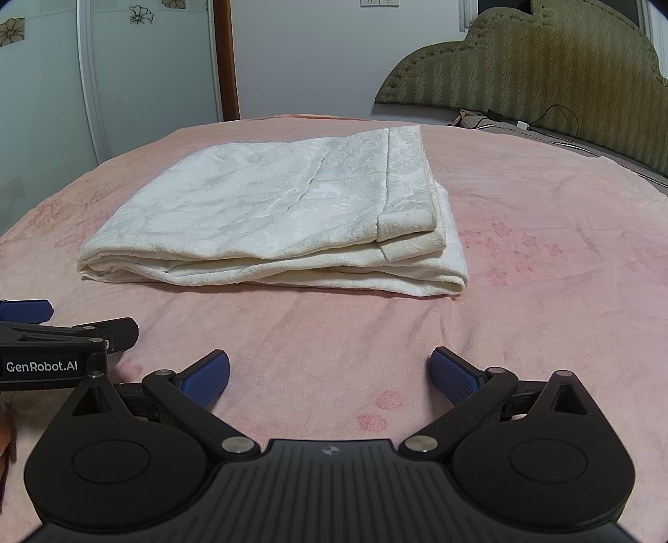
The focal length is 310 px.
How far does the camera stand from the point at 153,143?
555mm

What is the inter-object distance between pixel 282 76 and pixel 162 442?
157.3cm

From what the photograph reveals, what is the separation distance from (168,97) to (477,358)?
1.349 metres

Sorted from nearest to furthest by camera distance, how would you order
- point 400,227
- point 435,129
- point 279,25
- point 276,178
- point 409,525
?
point 409,525 < point 400,227 < point 276,178 < point 435,129 < point 279,25

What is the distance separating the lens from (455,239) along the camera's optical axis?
0.196 m

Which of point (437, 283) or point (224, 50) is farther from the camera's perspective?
point (224, 50)

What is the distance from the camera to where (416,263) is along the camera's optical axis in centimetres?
17.9

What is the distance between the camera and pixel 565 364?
0.138 m

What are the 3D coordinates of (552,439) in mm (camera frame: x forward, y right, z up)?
(49, 48, -34)

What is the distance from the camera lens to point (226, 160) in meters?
0.312

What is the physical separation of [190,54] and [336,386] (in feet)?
4.862

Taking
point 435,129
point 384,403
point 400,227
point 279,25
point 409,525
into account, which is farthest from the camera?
point 279,25

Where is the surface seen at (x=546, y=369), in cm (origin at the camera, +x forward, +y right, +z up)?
(13.7, 11.7, -4.7)

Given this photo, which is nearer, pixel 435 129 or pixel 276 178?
pixel 276 178

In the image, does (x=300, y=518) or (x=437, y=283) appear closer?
(x=300, y=518)

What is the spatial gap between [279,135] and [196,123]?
97.9 centimetres

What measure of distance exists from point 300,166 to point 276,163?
26 mm

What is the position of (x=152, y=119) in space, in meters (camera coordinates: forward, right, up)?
(0.920, -0.678, 0.617)

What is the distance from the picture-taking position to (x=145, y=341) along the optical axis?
16.1 cm

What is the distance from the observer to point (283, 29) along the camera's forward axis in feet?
3.549

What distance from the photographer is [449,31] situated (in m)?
0.929

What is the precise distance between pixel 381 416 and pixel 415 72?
53.92 inches

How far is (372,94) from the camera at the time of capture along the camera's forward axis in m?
1.201
